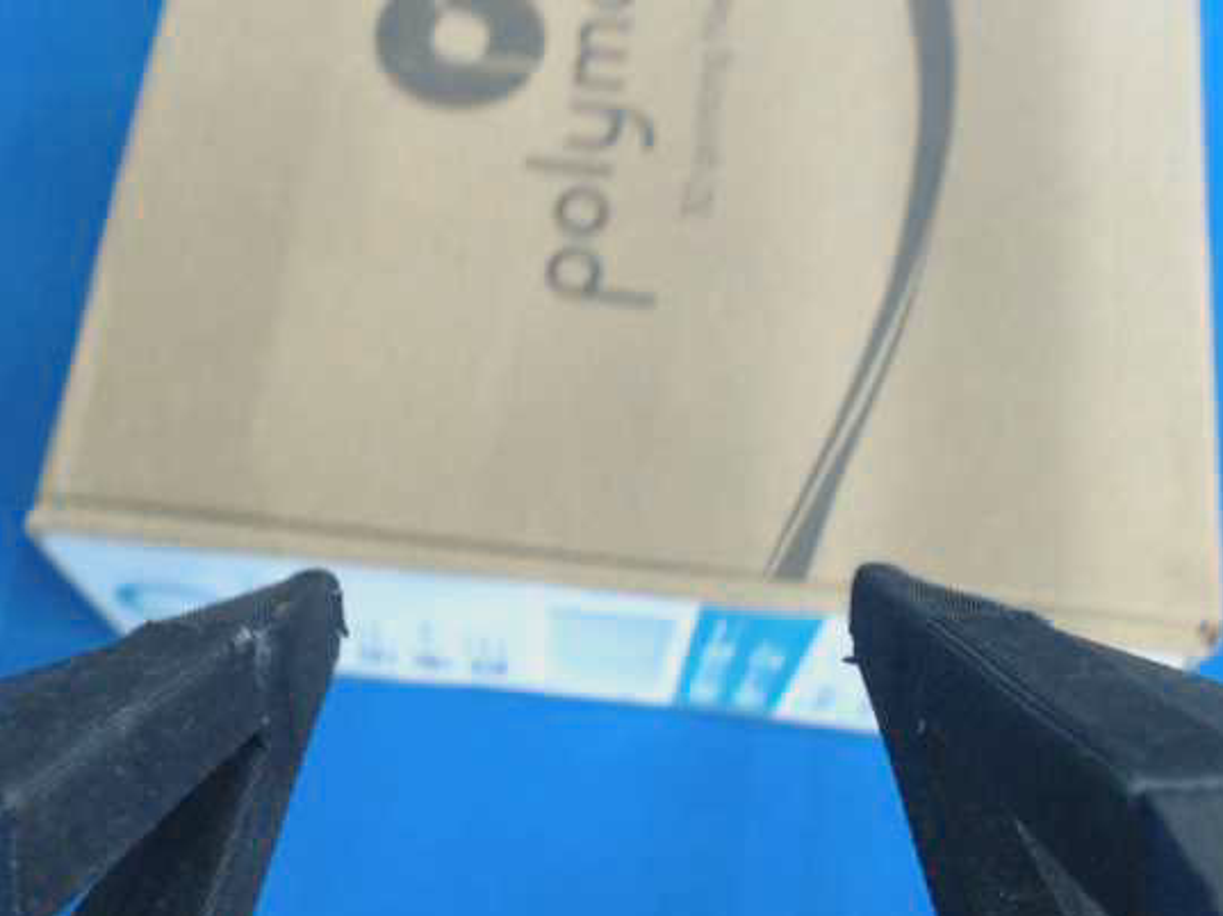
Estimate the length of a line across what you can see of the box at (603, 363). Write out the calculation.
Physical span ≈ 21.0 cm
Endpoints: (74, 363), (1210, 363)
Span in pixels = 1210 − 74 = 1136 px
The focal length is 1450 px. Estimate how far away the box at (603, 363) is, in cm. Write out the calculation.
Depth = focal length × physical span ÷ span in pixels = 1450 × 21.0 ÷ 1136 = 26.8 cm
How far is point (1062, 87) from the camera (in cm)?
28.8
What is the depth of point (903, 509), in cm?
25.8
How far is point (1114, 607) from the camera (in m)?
0.255
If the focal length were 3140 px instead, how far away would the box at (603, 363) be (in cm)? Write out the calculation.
Depth = focal length × physical span ÷ span in pixels = 3140 × 21.0 ÷ 1136 = 58.0 cm
